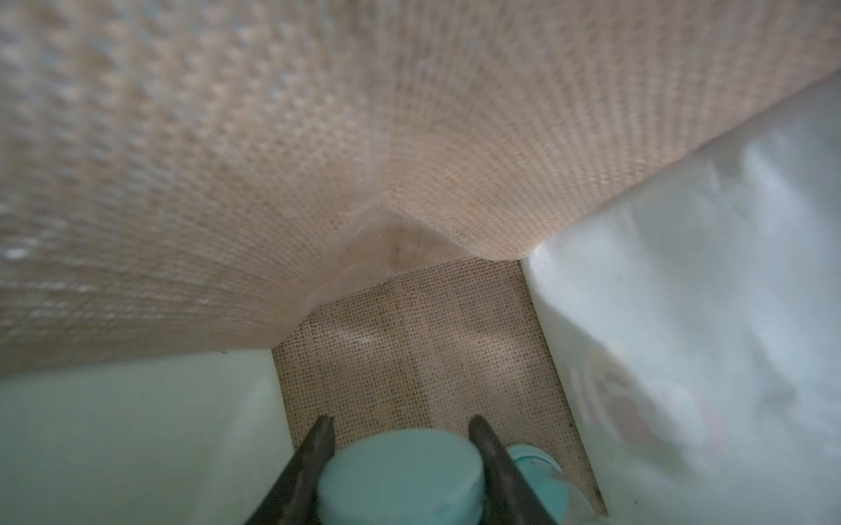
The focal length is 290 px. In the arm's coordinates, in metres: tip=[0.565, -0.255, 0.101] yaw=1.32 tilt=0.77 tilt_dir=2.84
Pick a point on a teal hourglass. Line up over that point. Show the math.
Teal hourglass: at (400, 474)
Going straight down, the gripper lands at: (407, 429)
Offset right in the picture ~ -0.003 m
Offset up in the picture ~ -0.004 m
Picture right, in the arm's axes = (cos(yaw), sin(yaw)) = (cos(1.32), sin(1.32)) = (0.248, 0.969)
Picture up, in the arm's axes = (-sin(yaw), cos(yaw)) = (-0.969, 0.248)
Move = offset right * picture right + offset up * picture up = -0.003 * (0.248, 0.969) + (-0.004) * (-0.969, 0.248) = (0.003, -0.004) m
Target = tip + move = (0.565, -0.255) + (0.003, -0.004) = (0.568, -0.259) m
Distance to move = sqrt(0.003**2 + (-0.004)**2) = 0.005 m
Lined up to begin with (within 0.02 m)? 0.005 < 0.02, so yes
